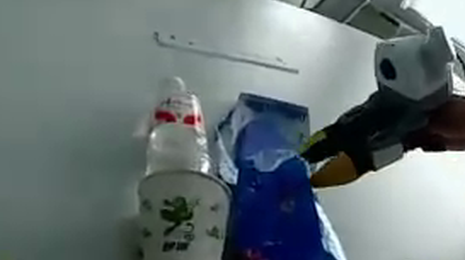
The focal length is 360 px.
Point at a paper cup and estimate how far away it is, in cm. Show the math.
Location: (184, 203)
Edge pixels: (140, 236), (223, 236)
Span in the image = 223 - 140 = 83 px
True span: about 5.7 cm
Depth = focal length * true span / span in the image = 360 * 5.7 / 83 = 24.7 cm
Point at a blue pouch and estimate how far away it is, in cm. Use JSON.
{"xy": [278, 226], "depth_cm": 28.2}
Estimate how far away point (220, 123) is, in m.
0.454
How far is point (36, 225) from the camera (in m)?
0.244
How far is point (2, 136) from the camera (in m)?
0.302
